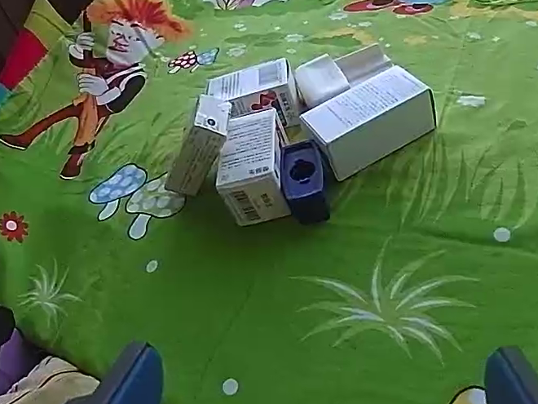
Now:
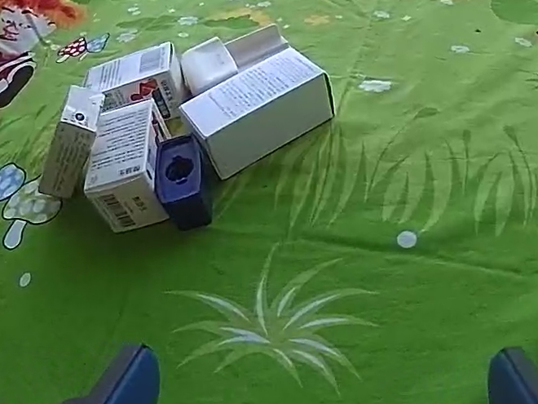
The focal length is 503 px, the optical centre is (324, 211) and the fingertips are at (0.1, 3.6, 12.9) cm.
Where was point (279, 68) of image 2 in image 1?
[388, 84]
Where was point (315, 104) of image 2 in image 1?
[420, 116]
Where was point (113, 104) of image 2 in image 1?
[237, 112]
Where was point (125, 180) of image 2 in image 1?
[255, 179]
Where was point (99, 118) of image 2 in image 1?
[228, 124]
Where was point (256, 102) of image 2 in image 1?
[370, 113]
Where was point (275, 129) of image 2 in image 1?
[386, 137]
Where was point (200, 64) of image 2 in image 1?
[313, 78]
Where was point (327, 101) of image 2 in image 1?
[431, 114]
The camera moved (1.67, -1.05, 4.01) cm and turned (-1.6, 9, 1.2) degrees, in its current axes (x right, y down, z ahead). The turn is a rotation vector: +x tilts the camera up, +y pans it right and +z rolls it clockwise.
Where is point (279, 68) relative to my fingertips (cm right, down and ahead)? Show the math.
Same point in image 1: (388, 84)
Lens distortion: too large to triangulate
Depth: about 29.9 cm
Right of the camera: about -2.8 cm
Down from the camera: about -8.7 cm
Offset = (right, down, depth) - fingertips = (-2.8, -8.7, 29.9) - (0.1, 3.6, 12.9) = (-2.9, -12.3, 17.0) cm
Between the fingers? no
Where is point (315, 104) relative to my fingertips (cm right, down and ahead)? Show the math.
Same point in image 1: (420, 116)
Lens distortion: too large to triangulate
Depth: about 30.1 cm
Right of the camera = (x - centre x) * depth / focal length = (315 - 324) * 30.1 / 503 = -0.5 cm
Down from the camera = (y - centre y) * depth / focal length = (104 - 211) * 30.1 / 503 = -6.4 cm
Offset = (right, down, depth) - fingertips = (-0.5, -6.4, 30.1) - (0.1, 3.6, 12.9) = (-0.6, -10.0, 17.2) cm
Between the fingers? no
